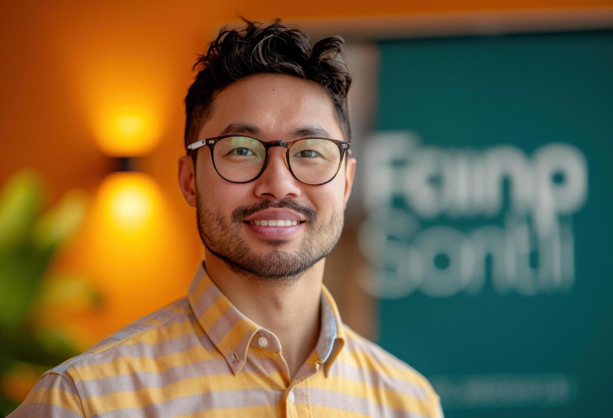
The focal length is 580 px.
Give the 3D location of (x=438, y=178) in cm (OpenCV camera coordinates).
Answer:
(70, -17, 309)

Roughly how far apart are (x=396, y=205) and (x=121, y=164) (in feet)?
5.06

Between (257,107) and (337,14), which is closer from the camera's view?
(257,107)

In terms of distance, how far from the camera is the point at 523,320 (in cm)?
299

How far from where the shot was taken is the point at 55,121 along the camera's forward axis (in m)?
3.33

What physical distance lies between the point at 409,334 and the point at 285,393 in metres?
1.90

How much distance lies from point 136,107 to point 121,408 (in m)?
2.50

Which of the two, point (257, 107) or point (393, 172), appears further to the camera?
point (393, 172)

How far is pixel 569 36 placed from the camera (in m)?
3.07

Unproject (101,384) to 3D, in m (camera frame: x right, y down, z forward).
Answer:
(-0.40, 0.34, 1.12)

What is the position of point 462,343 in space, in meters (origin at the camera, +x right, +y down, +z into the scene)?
(0.81, 0.70, 3.00)

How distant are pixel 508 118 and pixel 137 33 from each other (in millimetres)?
2128

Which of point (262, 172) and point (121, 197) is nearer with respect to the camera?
point (262, 172)

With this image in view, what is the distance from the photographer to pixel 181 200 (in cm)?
324

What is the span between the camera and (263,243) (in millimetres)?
1278

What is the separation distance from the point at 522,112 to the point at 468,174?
1.44 ft

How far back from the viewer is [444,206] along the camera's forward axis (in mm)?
3068

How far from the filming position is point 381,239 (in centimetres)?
307

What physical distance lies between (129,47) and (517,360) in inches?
108

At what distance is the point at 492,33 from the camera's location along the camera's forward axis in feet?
10.1

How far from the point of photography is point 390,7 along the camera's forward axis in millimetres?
3205
